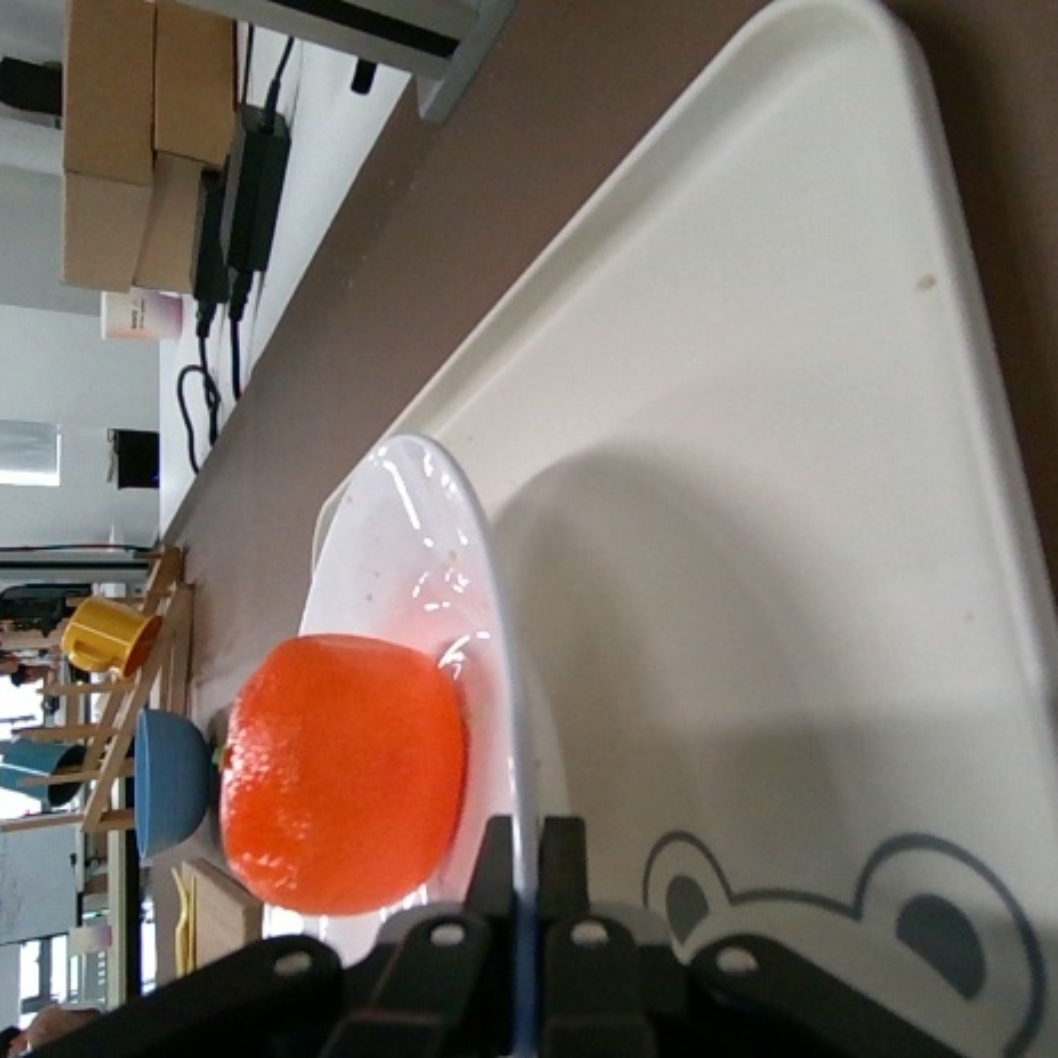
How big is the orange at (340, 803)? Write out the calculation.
Actual span ≈ 6.9 cm
Edges: (328, 913), (359, 637)
Span in pixels = sqrt((359 - 328)^2 + (913 - 637)^2) = 278 px
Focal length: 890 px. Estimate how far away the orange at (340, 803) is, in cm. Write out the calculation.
Distance = focal length * actual span / span in pixels = 890 * 6.9 / 278 = 22.1 cm
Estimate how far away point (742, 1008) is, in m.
0.102
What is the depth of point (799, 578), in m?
0.173
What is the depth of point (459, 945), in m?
0.116
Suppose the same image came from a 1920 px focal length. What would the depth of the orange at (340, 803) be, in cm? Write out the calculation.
Distance = focal length * actual span / span in pixels = 1920 * 6.9 / 278 = 47.7 cm
